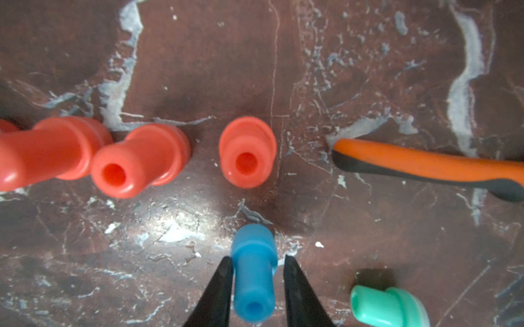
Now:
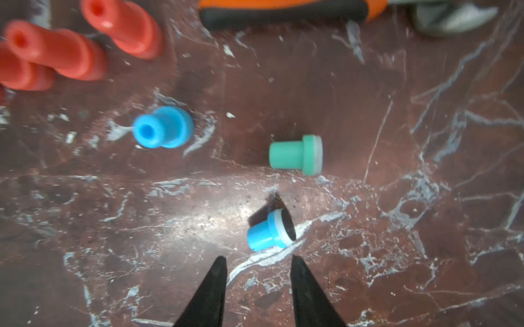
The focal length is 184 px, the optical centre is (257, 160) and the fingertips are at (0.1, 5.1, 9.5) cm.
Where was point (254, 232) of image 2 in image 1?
out of view
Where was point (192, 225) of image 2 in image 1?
out of view
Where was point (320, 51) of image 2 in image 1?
[439, 204]
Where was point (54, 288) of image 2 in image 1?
out of view
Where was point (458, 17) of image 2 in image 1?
out of view
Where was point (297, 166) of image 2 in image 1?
out of view
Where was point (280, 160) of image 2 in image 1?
[371, 319]
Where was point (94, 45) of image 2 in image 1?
[184, 141]
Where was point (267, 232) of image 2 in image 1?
out of view
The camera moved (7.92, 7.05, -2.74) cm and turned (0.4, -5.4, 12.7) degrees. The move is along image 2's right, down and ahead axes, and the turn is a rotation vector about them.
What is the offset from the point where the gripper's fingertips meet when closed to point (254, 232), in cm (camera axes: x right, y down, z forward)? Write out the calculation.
Match in image 1: out of view, so can't triangulate
Depth by eye ≈ 14.4 cm
Right of the camera ≈ -0.3 cm
Down from the camera ≈ 5.2 cm
From the fingertips = (right, down, depth) - fingertips = (-0.3, 5.2, 14.4) - (0.1, 5.1, 9.5) = (-0.4, 0.1, 4.9) cm
If I closed now, would that point be between the fingertips? no
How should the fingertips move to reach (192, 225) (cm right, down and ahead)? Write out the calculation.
Match in image 1: out of view, so can't triangulate
Depth by eye ≈ 15.9 cm
Right of the camera ≈ -5.6 cm
Down from the camera ≈ 5.2 cm
From the fingertips = (right, down, depth) - fingertips = (-5.6, 5.2, 15.9) - (0.1, 5.1, 9.5) = (-5.7, 0.1, 6.4) cm
If I closed now, would that point be between the fingertips? no
